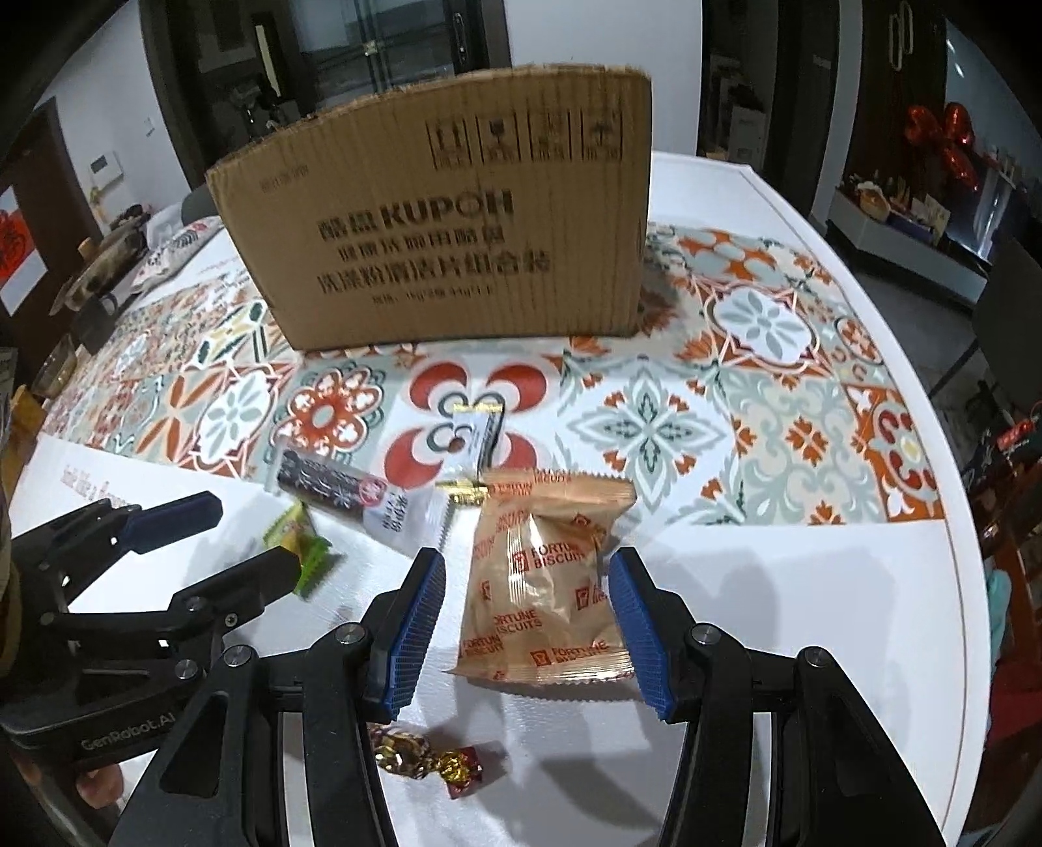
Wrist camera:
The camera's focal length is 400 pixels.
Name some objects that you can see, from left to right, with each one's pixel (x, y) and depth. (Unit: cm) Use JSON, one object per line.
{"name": "gold wrapped candy", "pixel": [398, 752], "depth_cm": 10.4}
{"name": "clear plastic snack packet", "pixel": [406, 521], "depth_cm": 16.2}
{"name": "gold wrapped candy", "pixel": [462, 491], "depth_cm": 17.5}
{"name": "brown cardboard box", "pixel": [514, 202], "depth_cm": 15.8}
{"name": "orange biscuit packet", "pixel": [536, 610], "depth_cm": 11.8}

